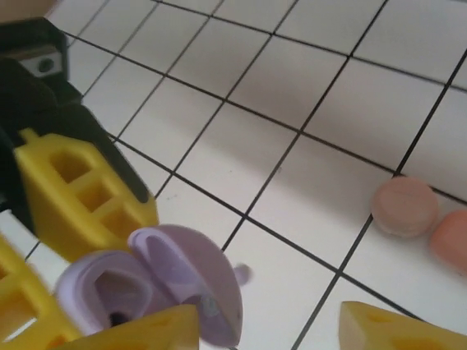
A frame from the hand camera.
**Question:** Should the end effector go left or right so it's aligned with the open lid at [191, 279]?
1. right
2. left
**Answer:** 2

